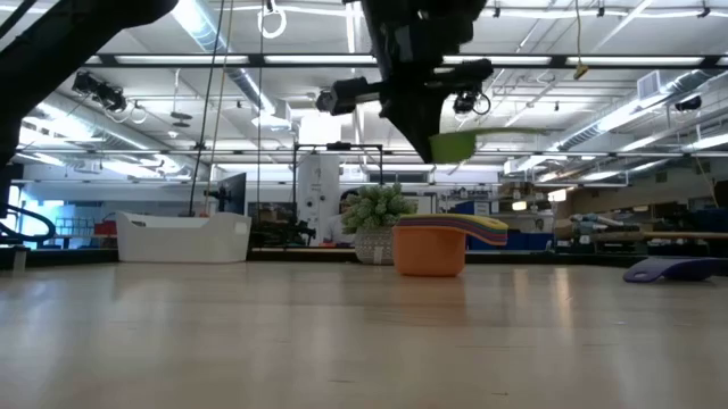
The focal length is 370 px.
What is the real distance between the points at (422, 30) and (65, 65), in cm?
37.6
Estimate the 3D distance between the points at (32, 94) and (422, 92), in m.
0.414
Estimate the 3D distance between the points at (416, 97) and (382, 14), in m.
0.094
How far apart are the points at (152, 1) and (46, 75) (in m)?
0.135
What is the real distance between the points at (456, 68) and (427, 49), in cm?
9.6
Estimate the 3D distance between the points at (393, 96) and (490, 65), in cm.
11.4
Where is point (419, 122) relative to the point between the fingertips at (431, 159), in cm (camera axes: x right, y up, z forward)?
-1.5, 3.8, -1.2
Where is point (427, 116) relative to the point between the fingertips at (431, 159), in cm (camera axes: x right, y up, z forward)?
-0.5, 4.7, -0.1
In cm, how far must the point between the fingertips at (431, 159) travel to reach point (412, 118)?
4.9
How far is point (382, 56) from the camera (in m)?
0.391
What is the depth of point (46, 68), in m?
0.382
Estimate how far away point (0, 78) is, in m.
0.366
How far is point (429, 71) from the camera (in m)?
0.398
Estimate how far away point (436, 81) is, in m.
0.403
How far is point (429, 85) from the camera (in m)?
0.401
